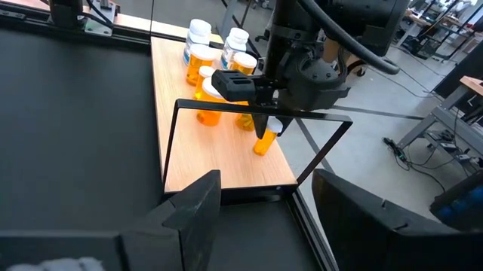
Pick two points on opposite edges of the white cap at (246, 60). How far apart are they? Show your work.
Actual size ~ 4.5 cm
Edge pixels: (235, 54), (256, 66)
Size in pixels = sqrt((256 - 235)**2 + (66 - 54)**2) = 24 px
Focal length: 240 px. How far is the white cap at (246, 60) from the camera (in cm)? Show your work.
Depth = focal length * actual size / size in pixels = 240 * 4.5 / 24 = 45.0 cm
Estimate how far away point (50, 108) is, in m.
0.368
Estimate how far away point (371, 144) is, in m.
2.323
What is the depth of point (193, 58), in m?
0.427
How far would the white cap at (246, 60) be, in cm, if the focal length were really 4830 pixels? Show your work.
Depth = focal length * actual size / size in pixels = 4830 * 4.5 / 24 = 905.6 cm
